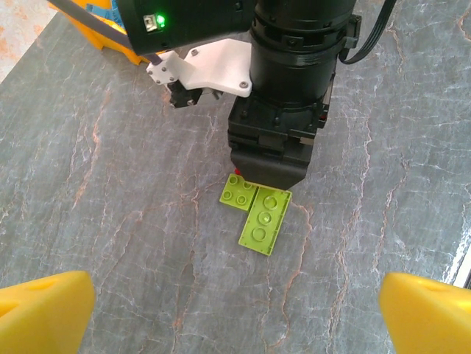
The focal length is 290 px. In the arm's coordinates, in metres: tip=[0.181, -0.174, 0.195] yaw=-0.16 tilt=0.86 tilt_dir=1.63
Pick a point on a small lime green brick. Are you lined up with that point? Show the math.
Small lime green brick: at (239, 192)
Where the gripper would land, going straight down: (291, 289)
Gap right in the picture ≈ -0.044 m
Gap up in the picture ≈ 0.094 m
Picture right, in the arm's axes = (cos(yaw), sin(yaw)) = (cos(-0.16), sin(-0.16)) = (0.987, -0.159)
Picture up, in the arm's axes = (-sin(yaw), cos(yaw)) = (0.159, 0.987)
Move = gap right × picture right + gap up × picture up = -0.044 × (0.987, -0.159) + 0.094 × (0.159, 0.987) = (-0.028, 0.100) m
Target = tip + move = (0.181, -0.174) + (-0.028, 0.100) = (0.153, -0.074) m
Length of the move = √((-0.028)² + 0.100²) = 0.104 m
Lined up (within 0.02 m)? 0.104 ≥ 0.02, so no
